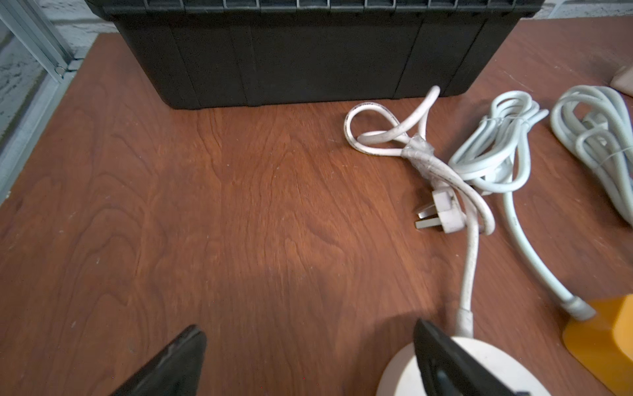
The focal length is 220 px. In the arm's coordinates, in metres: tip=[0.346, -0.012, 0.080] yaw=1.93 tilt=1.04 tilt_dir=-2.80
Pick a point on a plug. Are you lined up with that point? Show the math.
Plug: pixel (445, 207)
Where the gripper would land if it went straight down: (309, 338)
Error right in the picture ≈ 0.109 m
Error up in the picture ≈ 0.084 m
Picture right, in the arm's axes = (cos(yaw), sin(yaw)) = (cos(1.93), sin(1.93)) = (-0.352, 0.936)
Picture up, in the arm's axes = (-sin(yaw), cos(yaw)) = (-0.936, -0.352)
Move = error right × picture right + error up × picture up = 0.109 × (-0.352, 0.936) + 0.084 × (-0.936, -0.352) = (-0.117, 0.072) m
Goal = tip + move = (0.346, -0.012) + (-0.117, 0.072) = (0.229, 0.060) m
Length of the move = √((-0.117)² + 0.072²) = 0.137 m
Lined up (within 0.02 m)? 0.137 ≥ 0.02, so no
